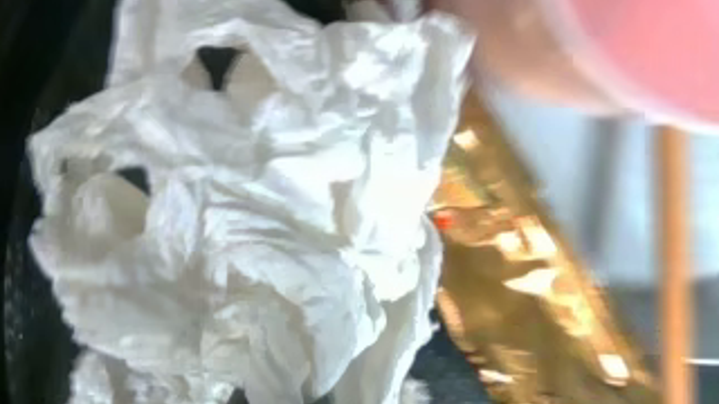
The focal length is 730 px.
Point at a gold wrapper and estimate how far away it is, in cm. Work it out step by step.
Position in the image: (526, 317)
Edges: (476, 364), (598, 289)
Apparent span = √((598 - 476)² + (364 - 289)²) = 143 px
True span ≈ 3.8 cm
Distance from the camera = focal length · true span / apparent span = 730 · 3.8 / 143 = 19.4 cm
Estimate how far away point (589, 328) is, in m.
0.19
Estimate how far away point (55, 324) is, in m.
0.19
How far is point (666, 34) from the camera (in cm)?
13.6
